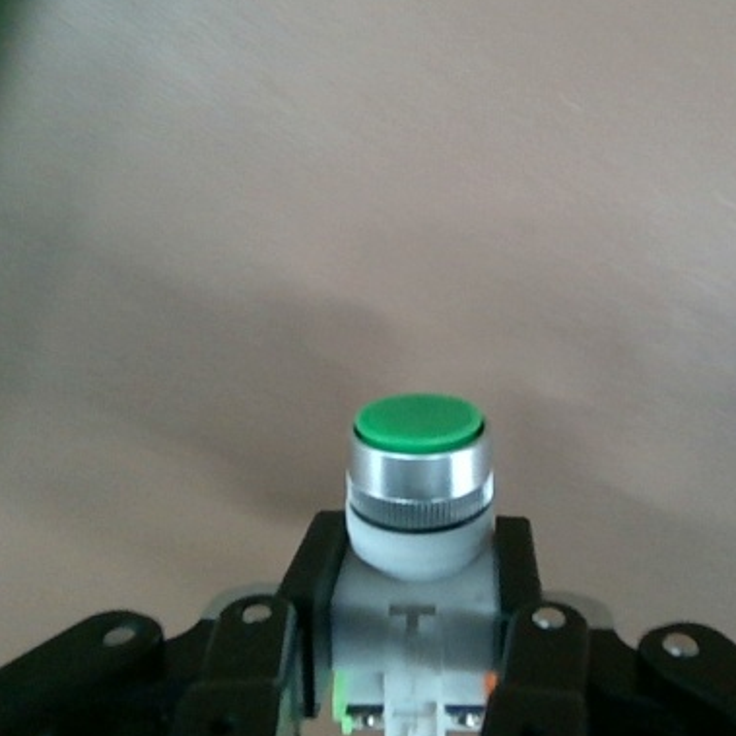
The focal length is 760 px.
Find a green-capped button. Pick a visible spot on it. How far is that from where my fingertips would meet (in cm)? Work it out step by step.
Where the fingertips would meet: at (421, 590), depth ≈ 16.4 cm
Green-capped button: at (420, 424), depth ≈ 14.0 cm
Ahead = object depth - fingertip depth = 14.0 - 16.4 = -2.4 cm
Right of the fingertips ≈ 0.1 cm
Down from the fingertips ≈ -4.0 cm
Total distance = √(ahead² + right² + down²) = √((-2.4)² + 0.1² + (-4.0)²) = 4.7 cm
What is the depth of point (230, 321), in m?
0.20
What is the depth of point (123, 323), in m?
0.20
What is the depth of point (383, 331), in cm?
20.0
